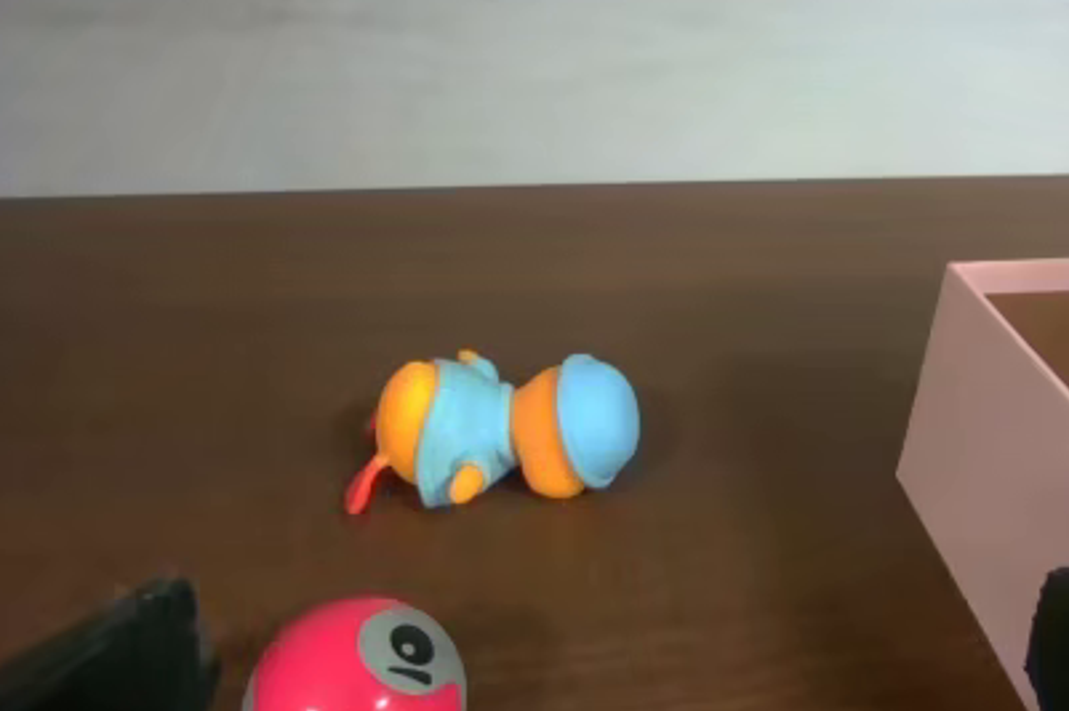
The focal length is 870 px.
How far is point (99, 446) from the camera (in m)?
0.374
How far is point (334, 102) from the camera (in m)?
0.584
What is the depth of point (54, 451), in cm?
37.1
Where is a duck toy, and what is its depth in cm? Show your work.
Pixel: (462, 427)
Edges: (374, 433), (638, 416)
Size in pixels = sqrt((638 - 374)**2 + (433 - 416)**2) = 265 px
Physical size ~ 10.4 cm
Distance = focal length * physical size / size in pixels = 870 * 10.4 / 265 = 34.1 cm
